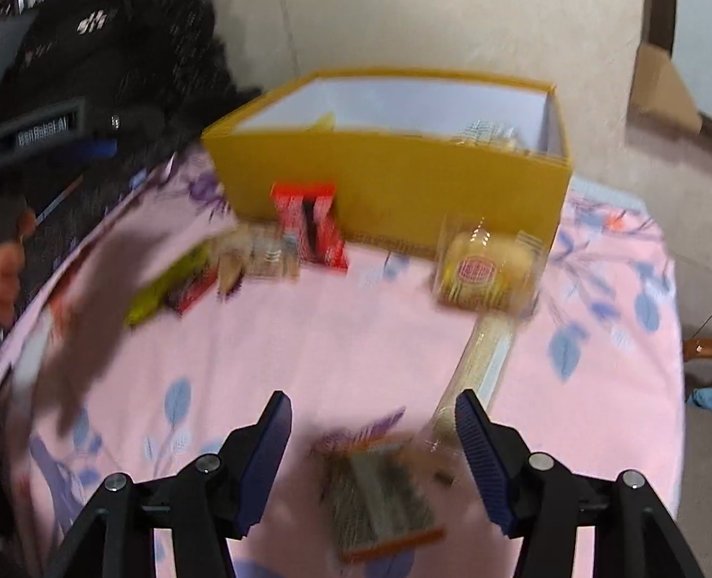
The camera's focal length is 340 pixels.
Between point x=421, y=114 and point x=385, y=333, what's closest to the camera?
Answer: Point x=385, y=333 is closest.
Check which of point x=324, y=240 and point x=222, y=83 is farther from the camera.
Answer: Point x=222, y=83, it's more distant.
What's the z-distance of point x=148, y=269 from the camera?
Answer: Maybe 34.9 cm.
Point x=148, y=269 from point x=292, y=162, distance?
Answer: My estimate is 22.8 cm.
Find out if point x=453, y=229 is farther than 40 cm from the camera
Answer yes or no.
Answer: No.
Say the depth of point x=292, y=162.
Answer: 26.2 cm.
